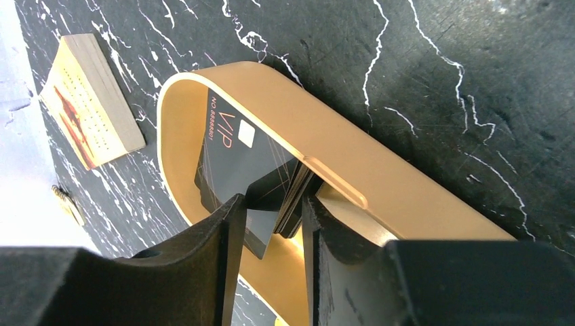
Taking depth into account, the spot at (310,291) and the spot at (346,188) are 1.5in apart.
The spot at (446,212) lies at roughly 3.9in from the camera.
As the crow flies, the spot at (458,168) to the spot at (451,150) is 0.3in.
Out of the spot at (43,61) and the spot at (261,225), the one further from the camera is the spot at (43,61).
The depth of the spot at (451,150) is 4.3in.
